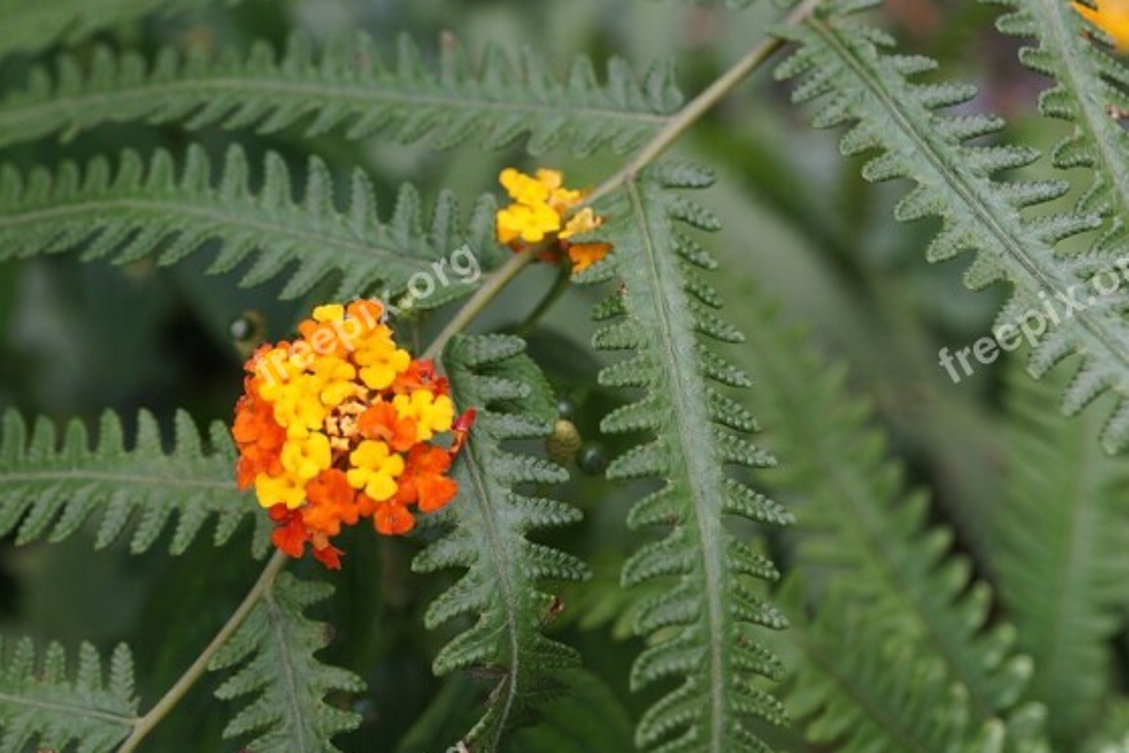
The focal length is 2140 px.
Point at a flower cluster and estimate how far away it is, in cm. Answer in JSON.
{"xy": [342, 431], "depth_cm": 24.3}
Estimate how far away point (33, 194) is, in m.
0.291
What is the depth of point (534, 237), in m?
0.259
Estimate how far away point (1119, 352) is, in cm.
23.2
